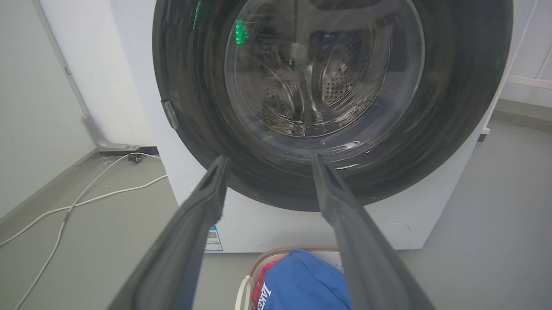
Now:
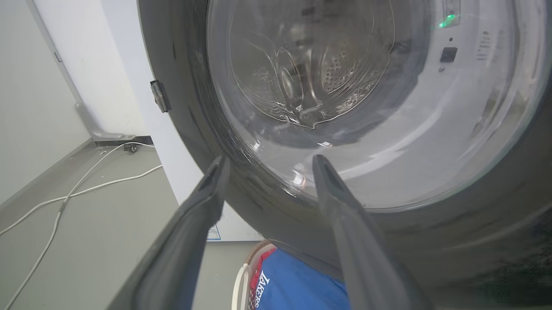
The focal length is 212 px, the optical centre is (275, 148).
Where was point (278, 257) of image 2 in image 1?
[280, 267]
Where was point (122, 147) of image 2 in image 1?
[127, 157]
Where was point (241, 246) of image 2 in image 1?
[243, 258]
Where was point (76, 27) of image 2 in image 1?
[86, 42]
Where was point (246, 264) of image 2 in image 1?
[248, 276]
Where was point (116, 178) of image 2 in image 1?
[120, 189]
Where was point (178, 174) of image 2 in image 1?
[183, 186]
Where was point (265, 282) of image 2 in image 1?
[267, 294]
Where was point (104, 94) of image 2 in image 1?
[110, 106]
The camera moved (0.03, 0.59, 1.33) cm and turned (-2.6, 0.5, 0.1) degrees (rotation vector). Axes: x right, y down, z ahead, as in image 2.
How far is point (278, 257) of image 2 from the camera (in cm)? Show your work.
In image 1: (280, 267)
Lens distortion: small
With the camera's turn undone = (280, 267) rotated by (2.6, -0.5, -0.1) degrees = (278, 255)
Parallax in y = 255 - 257 = -2 px, too small to triangulate
Estimated depth ≈ 40.6 cm
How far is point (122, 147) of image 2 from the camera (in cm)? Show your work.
In image 1: (127, 157)
Lens distortion: small
With the camera's turn undone = (127, 157) rotated by (2.6, -0.5, -0.1) degrees = (124, 148)
Parallax in x = 124 - 122 = 2 px, too small to triangulate
Estimated depth ≈ 108.2 cm
